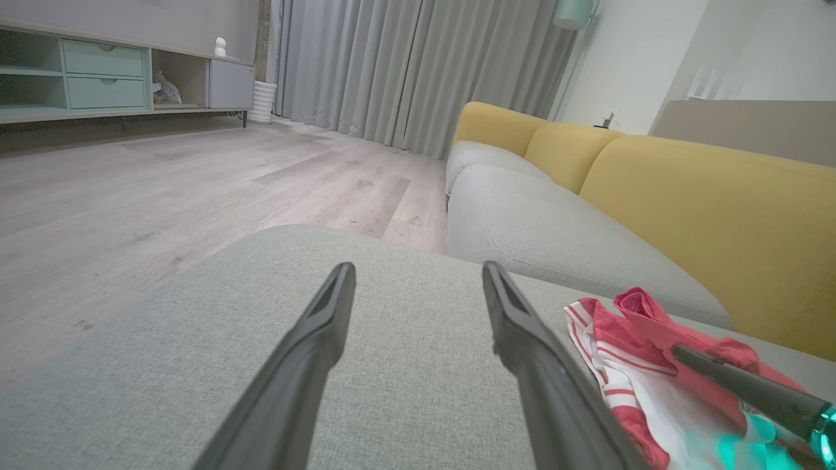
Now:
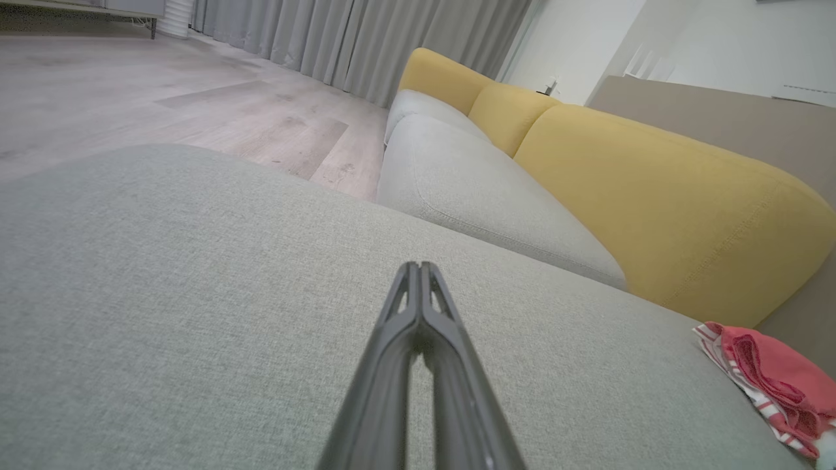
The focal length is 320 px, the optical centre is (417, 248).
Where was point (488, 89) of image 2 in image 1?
[542, 129]
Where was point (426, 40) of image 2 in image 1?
[475, 93]
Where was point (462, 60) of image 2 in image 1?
[512, 106]
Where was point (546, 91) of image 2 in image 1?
[604, 124]
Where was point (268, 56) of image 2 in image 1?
[336, 128]
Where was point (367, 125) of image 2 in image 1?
[427, 178]
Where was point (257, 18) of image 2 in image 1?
[325, 98]
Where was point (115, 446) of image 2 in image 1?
out of view
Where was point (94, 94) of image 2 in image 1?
[206, 179]
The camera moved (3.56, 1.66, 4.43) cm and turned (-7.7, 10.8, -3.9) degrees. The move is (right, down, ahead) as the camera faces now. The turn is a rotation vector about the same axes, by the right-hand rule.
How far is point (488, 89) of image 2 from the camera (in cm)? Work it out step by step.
Same point in image 1: (542, 129)
Lens distortion: small
Corrected for the turn = (542, 129) rotated by (7.7, -10.8, 3.9) degrees = (491, 93)
Disparity in y = 93 − 89 = 4 px, too small to triangulate
Depth ≈ 241.6 cm
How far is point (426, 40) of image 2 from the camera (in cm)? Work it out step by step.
Same point in image 1: (475, 93)
Lens distortion: small
Corrected for the turn = (475, 93) rotated by (7.7, -10.8, 3.9) degrees = (429, 42)
Disparity in x = 429 − 426 = 3 px, too small to triangulate
Depth ≈ 312.4 cm
